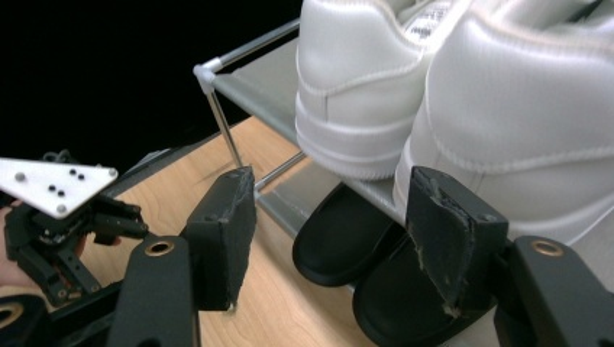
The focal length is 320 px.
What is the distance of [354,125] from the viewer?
16.3 centimetres

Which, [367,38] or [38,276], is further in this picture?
[38,276]

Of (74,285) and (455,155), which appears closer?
(455,155)

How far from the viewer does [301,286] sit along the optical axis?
14.00 inches

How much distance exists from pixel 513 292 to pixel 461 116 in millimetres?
74

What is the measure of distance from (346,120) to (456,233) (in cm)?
9.9

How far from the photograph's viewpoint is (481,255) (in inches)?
2.80

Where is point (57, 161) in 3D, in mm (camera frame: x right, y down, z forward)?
(-218, -11, 273)

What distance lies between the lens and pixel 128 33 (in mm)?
826

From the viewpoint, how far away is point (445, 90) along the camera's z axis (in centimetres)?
12.3

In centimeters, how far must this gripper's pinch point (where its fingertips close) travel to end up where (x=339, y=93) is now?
6.3

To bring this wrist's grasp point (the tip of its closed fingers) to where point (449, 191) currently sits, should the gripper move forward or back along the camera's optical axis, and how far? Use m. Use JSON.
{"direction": "back", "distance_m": 0.029}

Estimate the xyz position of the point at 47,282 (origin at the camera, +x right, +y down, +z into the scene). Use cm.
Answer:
(-20.6, 8.7, 24.9)

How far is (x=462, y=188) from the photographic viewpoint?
0.085m

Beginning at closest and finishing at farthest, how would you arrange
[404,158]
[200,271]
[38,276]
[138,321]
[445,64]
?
[138,321], [200,271], [445,64], [404,158], [38,276]

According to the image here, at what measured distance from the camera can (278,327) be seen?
1.085 ft

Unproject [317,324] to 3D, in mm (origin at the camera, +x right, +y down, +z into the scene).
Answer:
(12, 158, 327)

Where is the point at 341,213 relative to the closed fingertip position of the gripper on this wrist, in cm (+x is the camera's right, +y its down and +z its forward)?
(3.2, 4.0, 25.6)

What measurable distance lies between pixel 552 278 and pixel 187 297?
6.7 cm

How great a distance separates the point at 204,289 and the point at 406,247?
293 millimetres

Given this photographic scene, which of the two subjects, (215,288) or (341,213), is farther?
(341,213)

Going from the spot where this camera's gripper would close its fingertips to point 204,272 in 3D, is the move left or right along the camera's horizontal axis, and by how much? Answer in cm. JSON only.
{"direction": "left", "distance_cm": 3.2}

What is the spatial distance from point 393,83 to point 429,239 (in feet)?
0.278

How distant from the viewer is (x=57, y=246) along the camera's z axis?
0.269 metres

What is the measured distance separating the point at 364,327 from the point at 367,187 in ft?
0.564

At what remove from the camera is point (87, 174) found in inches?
10.42

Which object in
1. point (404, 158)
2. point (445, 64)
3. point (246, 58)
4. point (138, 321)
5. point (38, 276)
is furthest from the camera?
point (246, 58)
